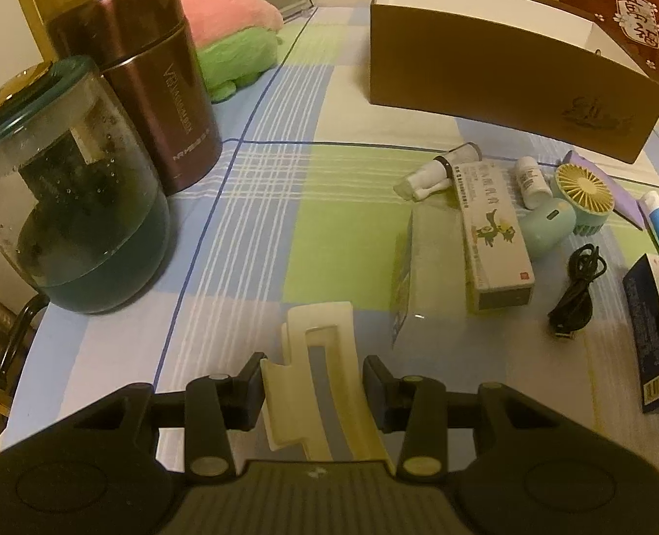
The depth of the spot at [49, 157] is 0.140 m.
The spot at [536, 225] lies at roughly 0.235 m from the camera.
The range offset of the spot at [312, 257] beyond the spot at [135, 436] is 0.196 m.
